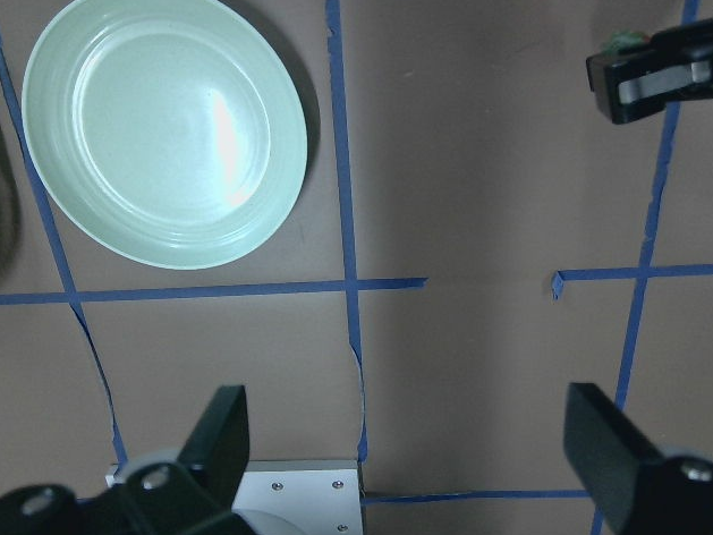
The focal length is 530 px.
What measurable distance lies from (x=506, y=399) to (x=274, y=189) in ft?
0.922

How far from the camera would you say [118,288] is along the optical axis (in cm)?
45.1

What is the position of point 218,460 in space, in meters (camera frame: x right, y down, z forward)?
(-0.030, 0.042, 0.117)

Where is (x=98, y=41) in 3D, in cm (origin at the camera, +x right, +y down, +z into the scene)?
(-17.4, -15.3, 36.0)

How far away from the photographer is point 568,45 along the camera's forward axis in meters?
0.358

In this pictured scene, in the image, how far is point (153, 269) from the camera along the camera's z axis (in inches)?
17.37

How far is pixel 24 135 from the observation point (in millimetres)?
398

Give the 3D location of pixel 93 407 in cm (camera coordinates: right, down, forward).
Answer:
(-24.9, 13.3, 50.6)

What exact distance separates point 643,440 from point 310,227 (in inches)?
13.05

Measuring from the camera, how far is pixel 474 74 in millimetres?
368

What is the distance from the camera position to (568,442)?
0.466 feet

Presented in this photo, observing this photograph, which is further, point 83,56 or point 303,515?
point 303,515

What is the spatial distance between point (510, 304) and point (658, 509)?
371 mm

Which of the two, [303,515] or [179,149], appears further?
[303,515]

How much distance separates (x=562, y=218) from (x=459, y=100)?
0.123 m

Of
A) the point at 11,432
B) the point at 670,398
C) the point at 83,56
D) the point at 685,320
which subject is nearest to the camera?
the point at 83,56

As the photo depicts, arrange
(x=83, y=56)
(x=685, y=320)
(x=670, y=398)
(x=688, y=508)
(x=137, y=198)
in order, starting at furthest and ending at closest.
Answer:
(x=670, y=398) → (x=685, y=320) → (x=137, y=198) → (x=83, y=56) → (x=688, y=508)

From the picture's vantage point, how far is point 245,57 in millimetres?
358

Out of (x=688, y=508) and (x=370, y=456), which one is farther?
(x=370, y=456)

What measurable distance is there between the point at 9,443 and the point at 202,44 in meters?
0.437

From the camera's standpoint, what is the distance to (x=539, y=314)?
1.461 feet

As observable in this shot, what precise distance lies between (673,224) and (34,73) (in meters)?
0.478

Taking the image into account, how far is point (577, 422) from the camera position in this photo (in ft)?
0.442
